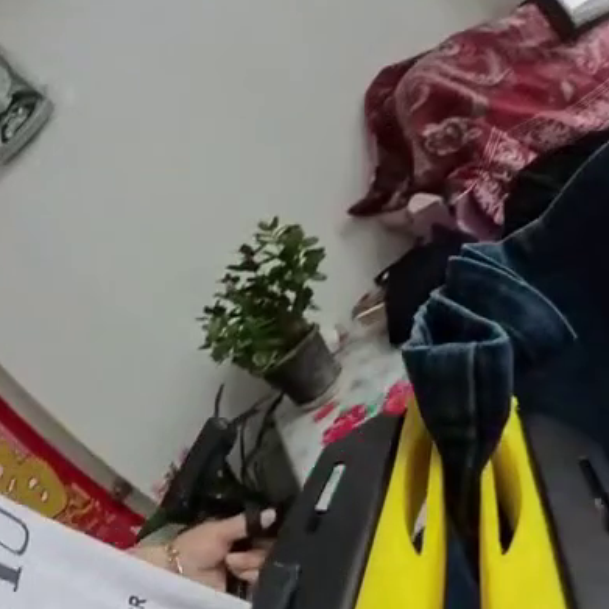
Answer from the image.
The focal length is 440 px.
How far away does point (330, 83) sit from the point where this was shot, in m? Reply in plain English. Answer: The distance from the camera to point (330, 83) is 1.82m.
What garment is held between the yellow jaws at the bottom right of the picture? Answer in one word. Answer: jeans
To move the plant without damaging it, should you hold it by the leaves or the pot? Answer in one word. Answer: pot
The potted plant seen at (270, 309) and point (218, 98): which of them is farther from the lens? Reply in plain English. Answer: For the potted plant seen at (270, 309) versus point (218, 98), the deeper object is point (218, 98).
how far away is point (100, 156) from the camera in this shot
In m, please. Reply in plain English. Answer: The camera depth at point (100, 156) is 1.66m.
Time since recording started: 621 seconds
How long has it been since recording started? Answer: 621 seconds
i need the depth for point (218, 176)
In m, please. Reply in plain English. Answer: From where the picture was taken, point (218, 176) is about 1.76m away.
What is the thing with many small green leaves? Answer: a potted plant
